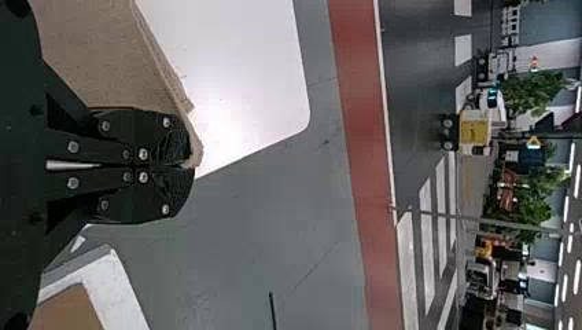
depth at the point at (479, 242) (m) ... 8.1
the point at (304, 297) distance from the point at (489, 103) (m) ... 6.2
the point at (321, 106) distance from lens (m) ... 2.1
farther one between the point at (375, 296) and the point at (304, 297) ... point at (375, 296)
depth of the point at (489, 103) (m) ... 6.3
